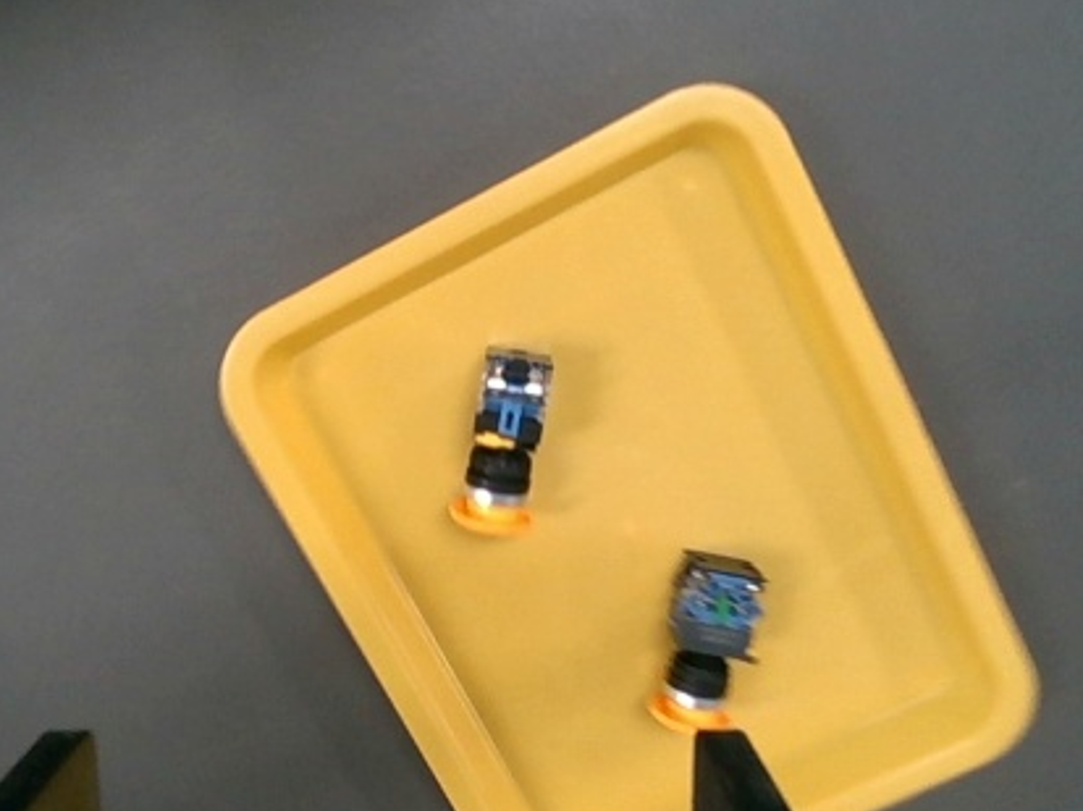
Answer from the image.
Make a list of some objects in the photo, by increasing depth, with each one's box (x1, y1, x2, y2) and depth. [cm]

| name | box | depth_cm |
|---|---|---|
| small electronic component | [448, 346, 553, 535] | 43.3 |
| small electronic component | [650, 551, 766, 732] | 45.2 |

